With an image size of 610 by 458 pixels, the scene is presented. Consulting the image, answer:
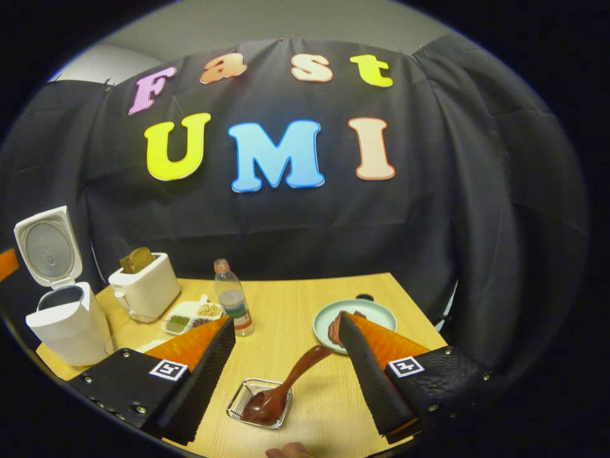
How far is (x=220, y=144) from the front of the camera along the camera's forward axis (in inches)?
26.80

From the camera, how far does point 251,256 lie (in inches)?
30.49

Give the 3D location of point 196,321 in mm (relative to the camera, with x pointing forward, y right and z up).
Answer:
(446, -289, -287)

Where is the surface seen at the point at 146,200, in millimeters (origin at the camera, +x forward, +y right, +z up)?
(677, -675, 145)

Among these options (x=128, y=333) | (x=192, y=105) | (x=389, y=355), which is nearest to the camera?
(x=389, y=355)

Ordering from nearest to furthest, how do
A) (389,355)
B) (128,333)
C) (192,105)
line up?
(389,355) → (128,333) → (192,105)

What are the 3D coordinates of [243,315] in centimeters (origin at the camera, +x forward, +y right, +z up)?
(40.8, -13.5, -22.3)

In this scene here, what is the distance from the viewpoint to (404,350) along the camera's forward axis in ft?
0.277

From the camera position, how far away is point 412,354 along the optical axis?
0.078m

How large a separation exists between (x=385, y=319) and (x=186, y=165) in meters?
0.897

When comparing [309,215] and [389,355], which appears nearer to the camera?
[389,355]

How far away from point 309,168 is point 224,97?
20.25 inches

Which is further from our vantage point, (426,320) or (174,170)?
(174,170)

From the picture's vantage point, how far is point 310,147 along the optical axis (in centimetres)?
71.1

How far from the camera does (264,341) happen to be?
0.402m

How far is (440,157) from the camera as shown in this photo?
0.713 metres

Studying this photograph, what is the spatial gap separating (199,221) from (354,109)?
82.4 centimetres

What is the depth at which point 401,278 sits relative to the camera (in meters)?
0.810

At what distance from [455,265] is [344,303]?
25.66 inches

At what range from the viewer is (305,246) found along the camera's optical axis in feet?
2.552

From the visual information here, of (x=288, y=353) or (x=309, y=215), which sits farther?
(x=309, y=215)

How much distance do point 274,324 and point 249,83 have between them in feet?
3.336

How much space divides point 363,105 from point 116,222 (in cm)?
126.0
